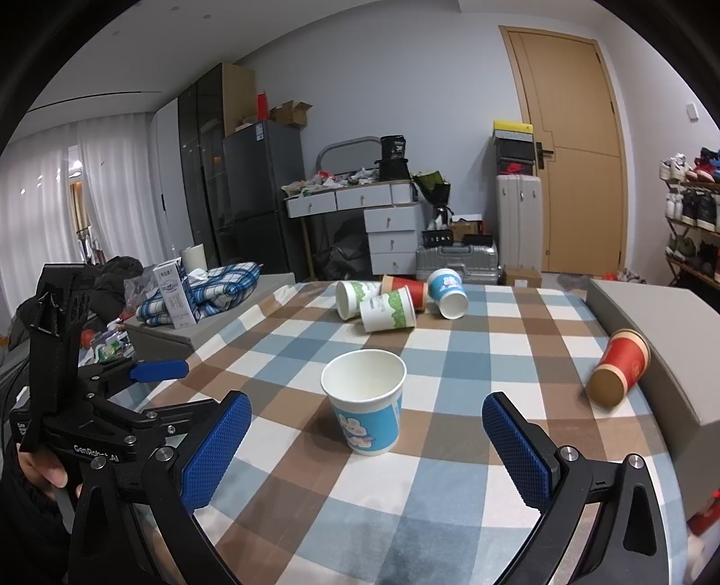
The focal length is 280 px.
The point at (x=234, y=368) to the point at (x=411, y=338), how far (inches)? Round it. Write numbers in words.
eleven inches

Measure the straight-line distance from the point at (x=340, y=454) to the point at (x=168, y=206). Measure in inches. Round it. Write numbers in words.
one hundred thirty-three inches

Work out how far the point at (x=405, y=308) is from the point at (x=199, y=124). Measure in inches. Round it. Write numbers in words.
one hundred fifteen inches

